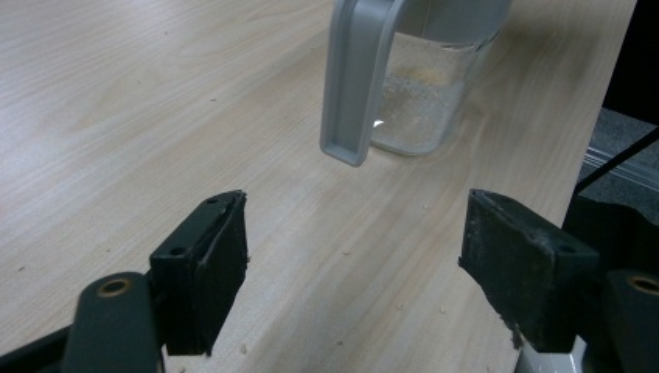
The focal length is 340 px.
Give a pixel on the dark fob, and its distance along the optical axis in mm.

I can't find the dark fob in this picture.

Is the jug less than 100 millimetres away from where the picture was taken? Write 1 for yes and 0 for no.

0

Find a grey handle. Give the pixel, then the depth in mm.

(358, 86), 129 millimetres

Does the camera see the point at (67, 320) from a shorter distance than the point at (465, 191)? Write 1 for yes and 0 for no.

1

